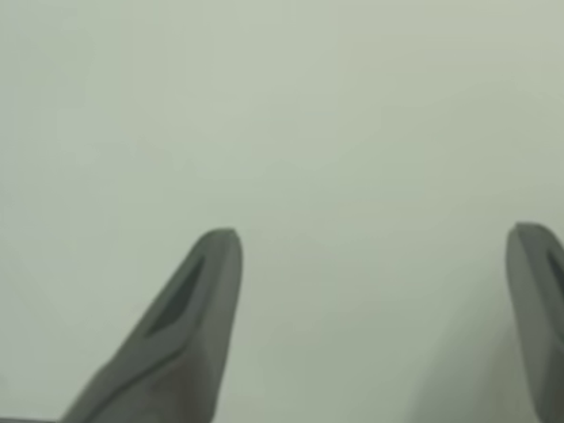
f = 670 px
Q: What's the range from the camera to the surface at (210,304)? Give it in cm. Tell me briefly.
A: 9.2cm.
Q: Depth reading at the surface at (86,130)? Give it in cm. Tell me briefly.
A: Around 51.6cm.
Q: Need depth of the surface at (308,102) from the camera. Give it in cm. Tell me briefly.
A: I'd say 48.0cm.
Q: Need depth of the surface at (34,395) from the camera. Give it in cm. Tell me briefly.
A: Its depth is about 66.9cm.
